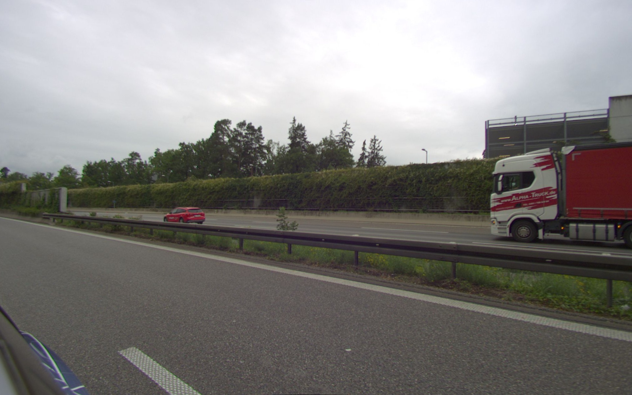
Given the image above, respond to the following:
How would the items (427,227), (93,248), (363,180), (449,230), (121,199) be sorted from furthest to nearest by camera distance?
(121,199) > (363,180) > (427,227) > (449,230) > (93,248)

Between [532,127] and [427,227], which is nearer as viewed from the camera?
[427,227]

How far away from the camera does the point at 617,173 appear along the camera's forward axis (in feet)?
40.9

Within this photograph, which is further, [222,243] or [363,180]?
[363,180]

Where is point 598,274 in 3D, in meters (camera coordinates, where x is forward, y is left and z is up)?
(4.09, -3.58, -0.94)

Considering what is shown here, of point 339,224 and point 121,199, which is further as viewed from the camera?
point 121,199

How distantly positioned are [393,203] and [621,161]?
1752 cm

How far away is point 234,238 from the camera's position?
29.5 ft

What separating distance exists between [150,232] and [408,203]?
68.5 feet

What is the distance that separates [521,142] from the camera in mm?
54610

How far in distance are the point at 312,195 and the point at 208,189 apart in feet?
65.7

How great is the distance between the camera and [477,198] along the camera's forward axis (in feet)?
80.2

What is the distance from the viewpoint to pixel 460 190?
995 inches

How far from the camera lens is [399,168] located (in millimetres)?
29306

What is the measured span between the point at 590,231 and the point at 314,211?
951 inches

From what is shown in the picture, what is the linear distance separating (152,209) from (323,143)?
38441 millimetres

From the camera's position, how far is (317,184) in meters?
34.4

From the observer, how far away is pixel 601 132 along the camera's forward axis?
42515mm

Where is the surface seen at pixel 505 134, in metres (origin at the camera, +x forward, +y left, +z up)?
(49.33, -29.19, 9.06)

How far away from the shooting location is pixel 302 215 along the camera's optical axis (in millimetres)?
33605

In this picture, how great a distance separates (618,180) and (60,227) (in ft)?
97.0

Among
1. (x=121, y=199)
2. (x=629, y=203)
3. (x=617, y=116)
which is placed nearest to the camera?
(x=629, y=203)

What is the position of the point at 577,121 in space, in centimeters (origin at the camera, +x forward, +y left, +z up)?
(4370, -3546, 967)
